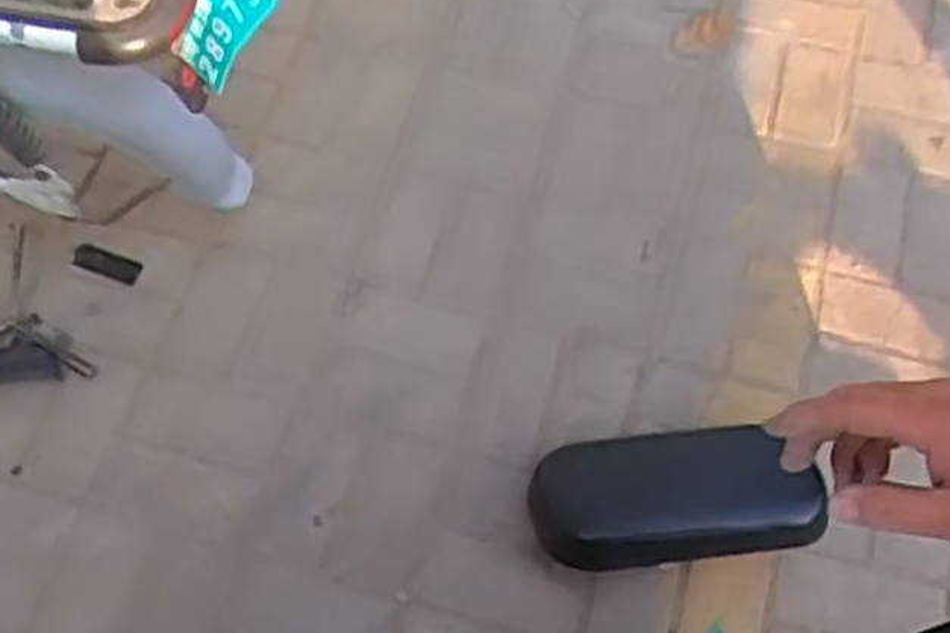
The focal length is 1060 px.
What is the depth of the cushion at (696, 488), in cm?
118.1
